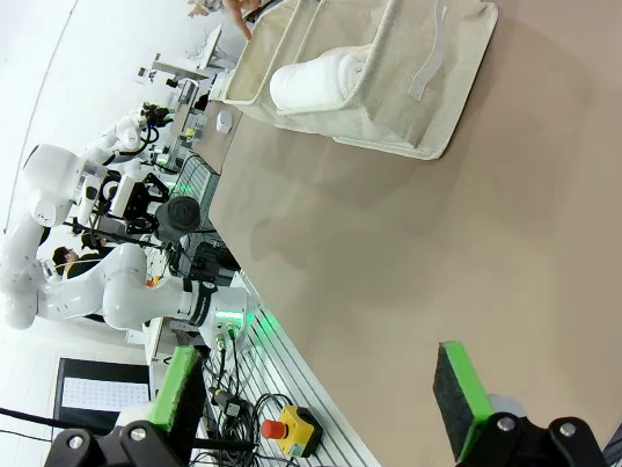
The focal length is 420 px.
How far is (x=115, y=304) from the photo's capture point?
3.117ft

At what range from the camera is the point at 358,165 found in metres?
0.611

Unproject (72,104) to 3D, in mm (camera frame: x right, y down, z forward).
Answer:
(-2805, -1518, 4248)

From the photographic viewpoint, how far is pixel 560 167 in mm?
322

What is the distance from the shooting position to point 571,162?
0.313m

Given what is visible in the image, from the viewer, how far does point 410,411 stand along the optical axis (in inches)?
15.62

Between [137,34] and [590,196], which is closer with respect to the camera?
[590,196]

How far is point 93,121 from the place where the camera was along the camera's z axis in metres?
4.408

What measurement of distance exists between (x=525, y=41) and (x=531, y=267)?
24.9 centimetres

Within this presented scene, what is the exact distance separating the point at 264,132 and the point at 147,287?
49.4 centimetres

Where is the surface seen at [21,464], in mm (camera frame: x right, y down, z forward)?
(-1760, 1358, 1823)

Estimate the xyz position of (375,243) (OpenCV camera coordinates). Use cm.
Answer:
(8.1, 1.3, 52.5)

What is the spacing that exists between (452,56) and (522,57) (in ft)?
0.276

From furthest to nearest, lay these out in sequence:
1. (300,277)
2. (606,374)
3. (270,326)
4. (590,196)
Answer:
(270,326), (300,277), (590,196), (606,374)

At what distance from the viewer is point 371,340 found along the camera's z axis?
18.93 inches

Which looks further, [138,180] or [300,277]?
[138,180]

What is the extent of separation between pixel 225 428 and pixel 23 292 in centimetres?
63.1

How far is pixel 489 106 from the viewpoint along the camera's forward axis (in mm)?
413

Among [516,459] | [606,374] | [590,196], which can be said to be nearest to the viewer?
[516,459]

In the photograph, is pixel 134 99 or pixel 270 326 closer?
pixel 270 326

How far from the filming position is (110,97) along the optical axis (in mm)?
4427

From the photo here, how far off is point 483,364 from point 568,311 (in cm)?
9.3

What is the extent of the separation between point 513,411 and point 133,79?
17.158 ft
